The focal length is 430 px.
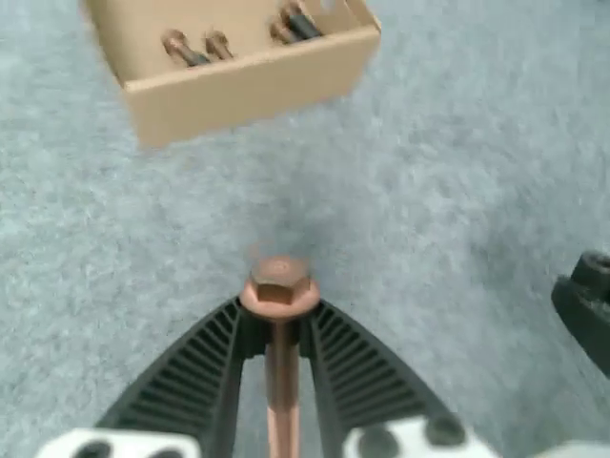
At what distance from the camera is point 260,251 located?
12.34 inches

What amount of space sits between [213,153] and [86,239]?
0.362ft

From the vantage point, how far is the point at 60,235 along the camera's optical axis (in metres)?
0.293

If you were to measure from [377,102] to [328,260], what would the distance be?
15.8 cm

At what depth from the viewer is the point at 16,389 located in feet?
0.831

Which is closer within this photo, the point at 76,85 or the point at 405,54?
the point at 76,85

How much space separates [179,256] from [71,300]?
2.82 inches

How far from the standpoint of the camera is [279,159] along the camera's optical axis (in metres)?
0.345

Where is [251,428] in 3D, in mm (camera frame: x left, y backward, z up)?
(33, -268, -124)

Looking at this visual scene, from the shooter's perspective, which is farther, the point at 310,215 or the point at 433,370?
the point at 310,215

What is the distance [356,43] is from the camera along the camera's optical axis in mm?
319

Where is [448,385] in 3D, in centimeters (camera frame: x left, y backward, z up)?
(-10.1, -30.1, -10.8)

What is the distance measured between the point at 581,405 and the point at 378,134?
0.846ft

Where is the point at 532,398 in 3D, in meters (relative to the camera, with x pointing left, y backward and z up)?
(-0.163, -0.307, -0.120)

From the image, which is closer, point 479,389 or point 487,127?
point 479,389

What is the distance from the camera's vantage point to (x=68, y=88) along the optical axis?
0.337 m

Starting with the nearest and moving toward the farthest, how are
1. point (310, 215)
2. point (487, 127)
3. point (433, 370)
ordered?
point (433, 370) → point (310, 215) → point (487, 127)

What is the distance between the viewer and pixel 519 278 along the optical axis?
0.343 metres

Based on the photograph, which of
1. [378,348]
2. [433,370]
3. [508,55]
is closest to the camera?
[378,348]

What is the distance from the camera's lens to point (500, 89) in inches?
16.39

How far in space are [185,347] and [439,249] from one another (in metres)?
0.275

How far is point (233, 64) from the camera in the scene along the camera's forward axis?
287mm

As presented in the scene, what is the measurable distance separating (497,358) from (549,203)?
5.92 inches
